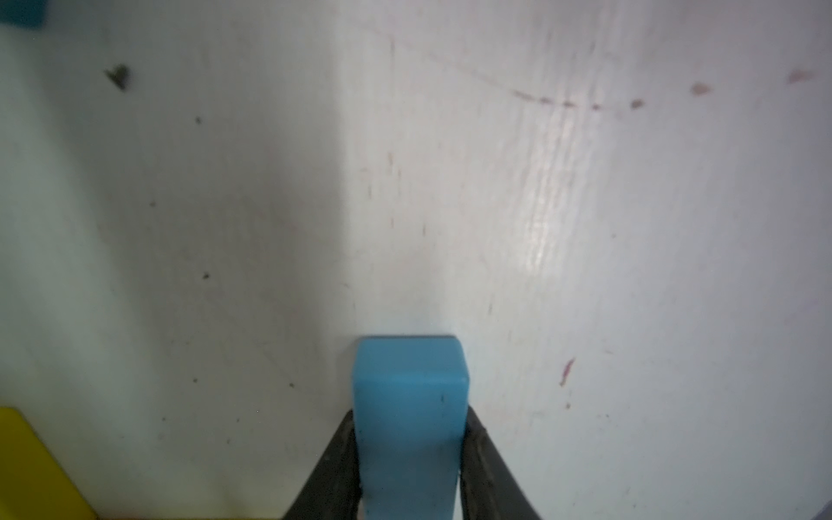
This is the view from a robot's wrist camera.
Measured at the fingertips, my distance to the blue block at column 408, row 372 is 3.5 cm.
